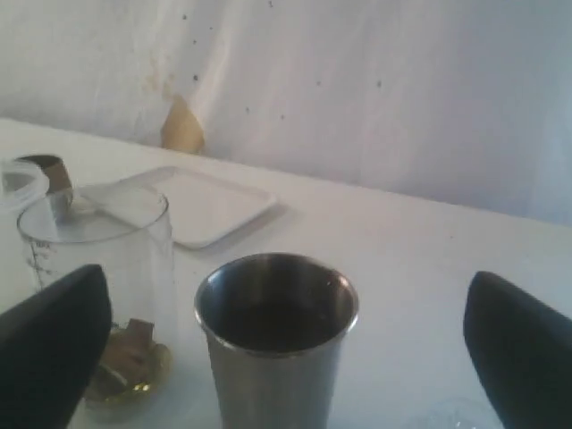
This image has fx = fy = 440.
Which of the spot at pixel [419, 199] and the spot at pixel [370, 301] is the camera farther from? the spot at pixel [419, 199]
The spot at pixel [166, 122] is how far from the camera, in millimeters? about 859 mm
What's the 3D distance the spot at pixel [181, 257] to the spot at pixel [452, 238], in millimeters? about 341 mm
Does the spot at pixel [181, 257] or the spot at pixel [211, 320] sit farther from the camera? the spot at pixel [181, 257]
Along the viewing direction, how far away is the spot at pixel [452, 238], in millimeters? about 569 mm
